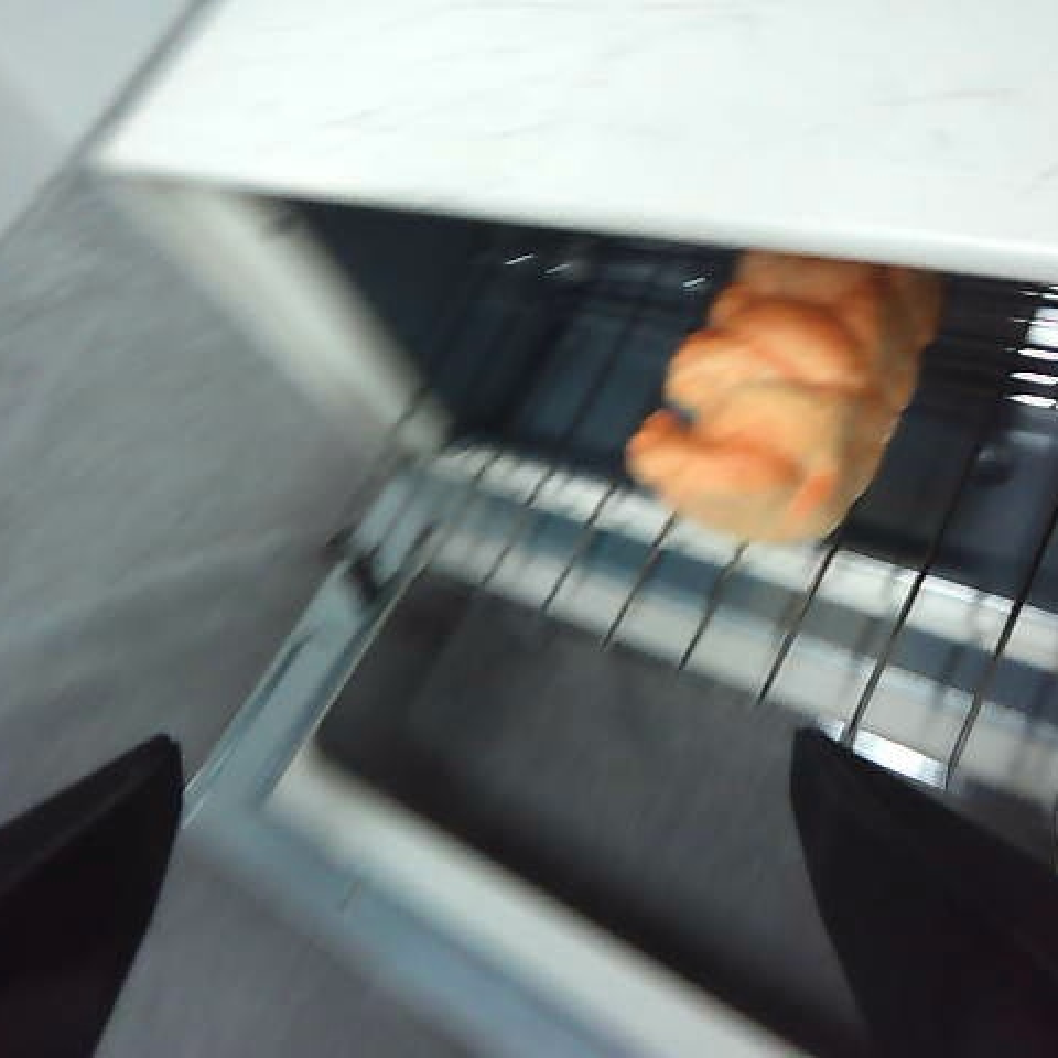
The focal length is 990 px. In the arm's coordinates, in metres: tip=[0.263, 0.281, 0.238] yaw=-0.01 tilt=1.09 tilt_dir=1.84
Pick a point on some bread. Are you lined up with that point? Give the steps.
Bread: pixel (787, 422)
Spot straight below the gripper: (831, 1051)
Offset right in the picture ≈ 0.037 m, ignoring height (the point only appears left of the landing spot because of the viewpoint)
Offset up in the picture ≈ 0.113 m
Picture right, in the arm's axes = (cos(yaw), sin(yaw)) = (cos(-0.01), sin(-0.01)) = (1.000, -0.010)
Picture up, in the arm's axes = (-sin(yaw), cos(yaw)) = (0.010, 1.000)
Move = offset right * picture right + offset up * picture up = 0.037 * (1.000, -0.010) + 0.113 * (0.010, 1.000) = (0.038, 0.113) m
New position = tip + move = (0.263, 0.281) + (0.038, 0.113) = (0.301, 0.394) m
Length of the move = sqrt(0.038^2 + 0.113^2) = 0.119 m
Lined up (within 0.02 m)? 0.119 >= 0.02, so no
